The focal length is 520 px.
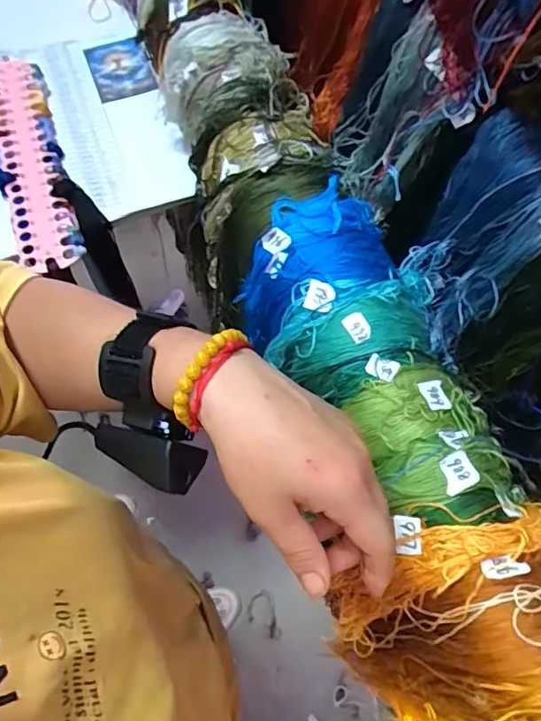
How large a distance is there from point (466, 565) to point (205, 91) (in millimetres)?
444

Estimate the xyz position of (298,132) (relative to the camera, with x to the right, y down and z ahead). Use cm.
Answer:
(2.4, -19.7, 46.8)

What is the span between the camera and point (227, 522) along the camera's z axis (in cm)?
129.9

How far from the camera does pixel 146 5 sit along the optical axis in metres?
0.571

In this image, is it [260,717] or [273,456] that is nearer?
[273,456]

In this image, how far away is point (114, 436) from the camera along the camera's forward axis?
0.311m

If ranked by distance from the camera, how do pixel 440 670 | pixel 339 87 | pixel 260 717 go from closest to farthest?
pixel 440 670 → pixel 339 87 → pixel 260 717

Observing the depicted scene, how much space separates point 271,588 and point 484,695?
1022mm

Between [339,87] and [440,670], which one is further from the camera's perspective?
[339,87]

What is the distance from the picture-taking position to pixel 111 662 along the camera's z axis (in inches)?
9.51

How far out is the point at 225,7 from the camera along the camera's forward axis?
1.702 ft

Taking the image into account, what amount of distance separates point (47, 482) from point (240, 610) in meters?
1.139

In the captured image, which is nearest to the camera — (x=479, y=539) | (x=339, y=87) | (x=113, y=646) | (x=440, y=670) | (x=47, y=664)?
(x=47, y=664)

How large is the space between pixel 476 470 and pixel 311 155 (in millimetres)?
286

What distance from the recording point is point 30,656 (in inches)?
8.20

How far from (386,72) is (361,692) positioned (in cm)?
122.3

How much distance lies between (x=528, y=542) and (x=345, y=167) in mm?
424

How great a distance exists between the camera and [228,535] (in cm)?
129.6

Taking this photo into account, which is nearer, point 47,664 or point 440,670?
point 47,664

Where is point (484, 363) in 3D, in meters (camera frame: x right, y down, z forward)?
(0.193, 0.004, 0.480)

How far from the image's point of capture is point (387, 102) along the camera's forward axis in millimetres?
504

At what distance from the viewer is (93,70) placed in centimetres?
61.3

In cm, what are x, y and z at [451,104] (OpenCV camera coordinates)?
(14.4, -20.3, 43.6)
